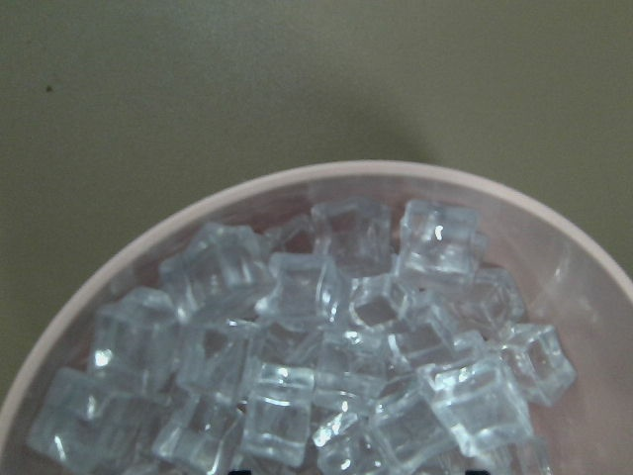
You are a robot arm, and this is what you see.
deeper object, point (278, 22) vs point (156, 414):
Point (278, 22)
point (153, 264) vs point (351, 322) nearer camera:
Point (153, 264)
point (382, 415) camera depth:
162 millimeters
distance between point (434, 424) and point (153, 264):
112 millimeters
